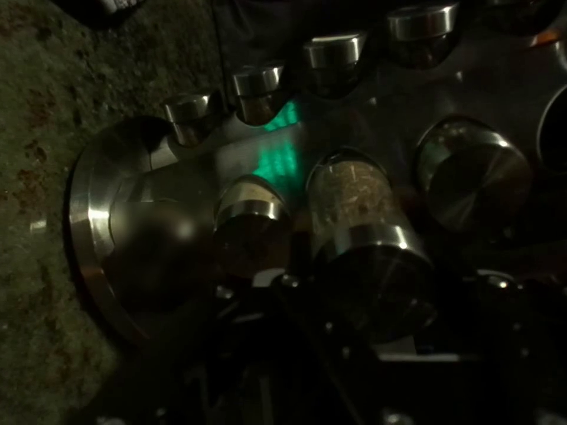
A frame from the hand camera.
Going straight from the spot at x=134, y=82 to the silver cap at x=377, y=287 covers 0.318 m.
The extra depth of the spot at x=13, y=327 over the silver cap at x=377, y=287 is 0.086 m.
From the lens, the spot at x=270, y=225 is about 0.214 m away.
